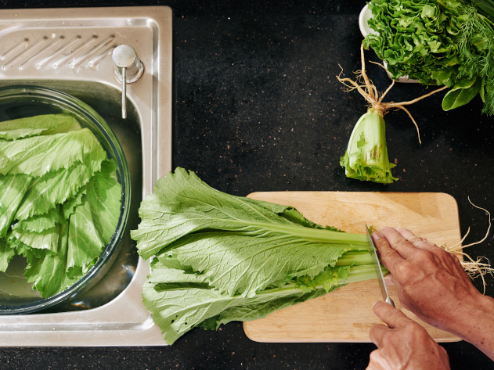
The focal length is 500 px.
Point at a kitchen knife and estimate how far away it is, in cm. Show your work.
Pixel: (378, 269)
Endpoints: (365, 224), (391, 305)
Apparent span = √((391 - 365)² + (305 - 224)²) = 85 px
Physical span ≈ 12.2 cm
Distance from the camera = focal length × physical span / apparent span = 500 × 12.2 / 85 = 71.8 cm
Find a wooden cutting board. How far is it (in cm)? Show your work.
Pixel: (358, 295)
Endpoints: (279, 340), (423, 193)
Apparent span = √((423 - 279)² + (340 - 193)²) = 206 px
Physical span ≈ 31.4 cm
Distance from the camera = focal length × physical span / apparent span = 500 × 31.4 / 206 = 76.2 cm
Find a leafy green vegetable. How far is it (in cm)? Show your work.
Pixel: (235, 256)
Endpoints: (138, 249), (373, 266)
Apparent span = √((373 - 138)² + (266 - 249)²) = 236 px
Physical span ≈ 32.2 cm
Distance from the camera = focal length × physical span / apparent span = 500 × 32.2 / 236 = 68.2 cm
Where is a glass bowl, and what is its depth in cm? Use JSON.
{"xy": [12, 278], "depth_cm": 83.4}
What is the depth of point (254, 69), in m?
0.814
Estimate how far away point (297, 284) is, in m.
0.687
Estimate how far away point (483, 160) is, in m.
0.789
